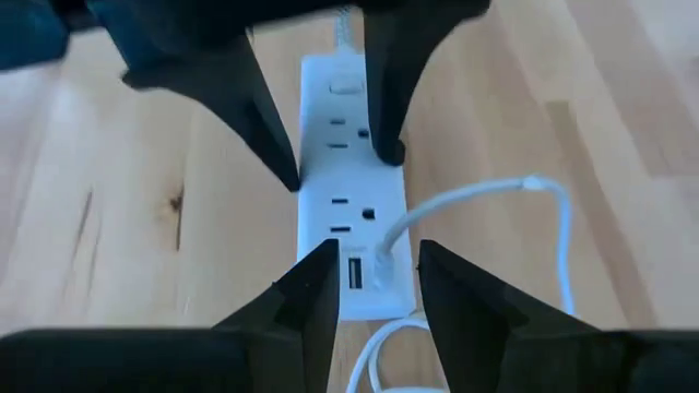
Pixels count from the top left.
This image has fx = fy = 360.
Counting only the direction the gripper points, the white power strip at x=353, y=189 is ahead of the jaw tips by 0.058 m.
